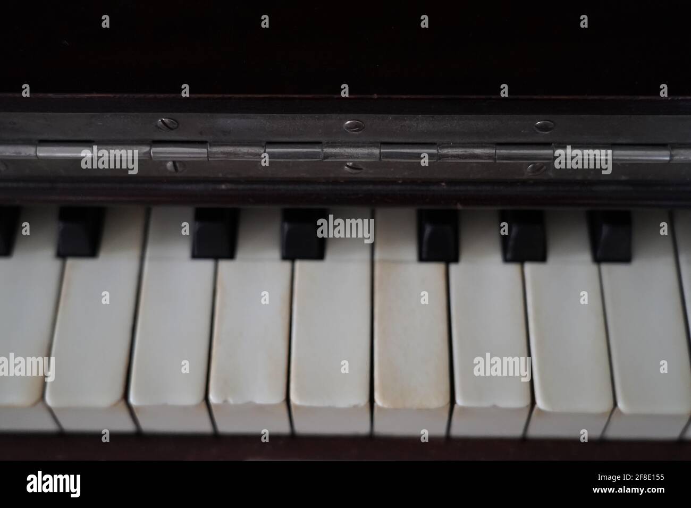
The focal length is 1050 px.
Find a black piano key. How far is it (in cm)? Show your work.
Position in the image: (437, 236)
Endpoints: (437, 210), (438, 261)
Span in pixels = √((438 - 437)² + (261 - 210)²) = 51 px
Actual span ≈ 1.6 cm
Depth = focal length · actual span / span in pixels = 1050 · 1.6 / 51 = 32.9 cm
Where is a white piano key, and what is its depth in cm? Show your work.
Position in the image: (486, 333)
Endpoints: (479, 211), (494, 437)
Span in pixels = √((494 - 479)² + (437 - 211)²) = 226 px
Actual span ≈ 6.9 cm
Depth = focal length · actual span / span in pixels = 1050 · 6.9 / 226 = 32.1 cm
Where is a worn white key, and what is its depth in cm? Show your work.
Position in the image: (409, 331)
Endpoints: (398, 209), (415, 435)
Span in pixels = √((415 - 398)² + (435 - 209)²) = 227 px
Actual span ≈ 6.9 cm
Depth = focal length · actual span / span in pixels = 1050 · 6.9 / 227 = 31.9 cm
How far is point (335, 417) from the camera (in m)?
0.32
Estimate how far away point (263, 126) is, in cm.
28.9
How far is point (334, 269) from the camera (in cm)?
32.9
